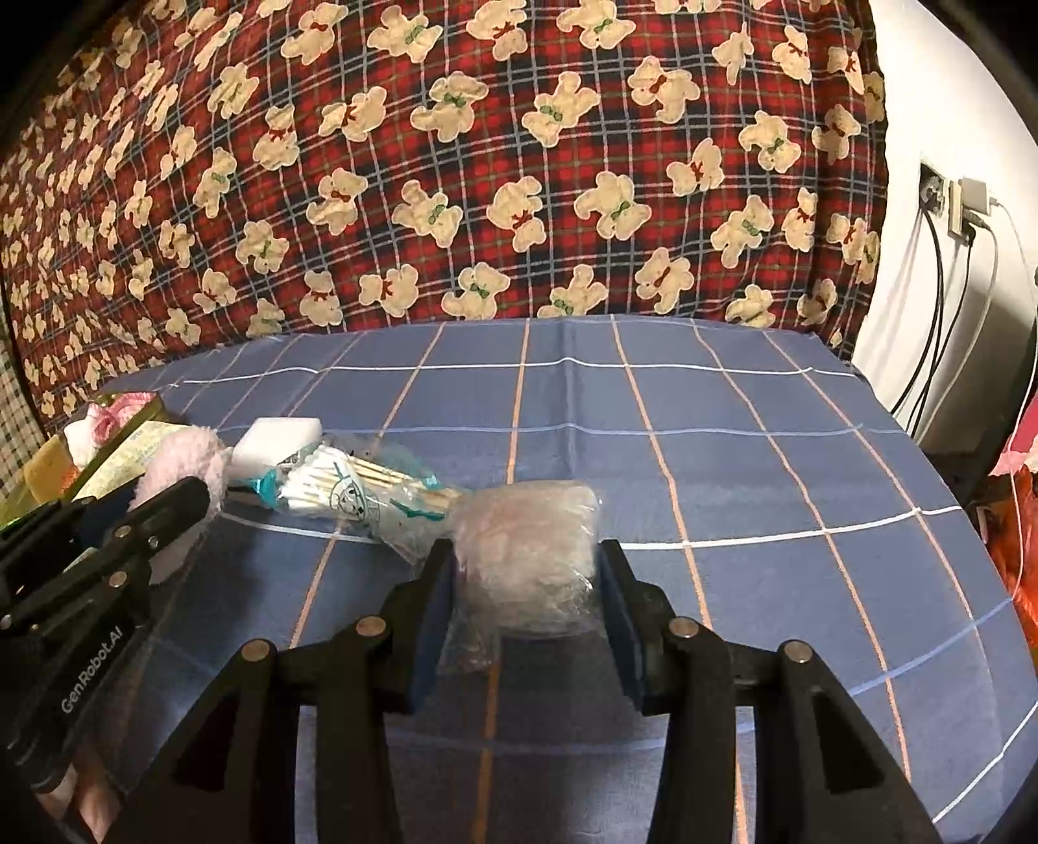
**Suppose the image were accidentally flipped horizontally. Would the white foam block at pixel 276,437 then show up to the left or right of the plastic-wrapped pale pink soft roll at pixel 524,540?
[A] left
[B] right**
B

**Turning the picture a quarter turn clockwise, is the white foam block at pixel 276,437 then above or below the plastic-wrapped pale pink soft roll?
[A] above
[B] below**
A

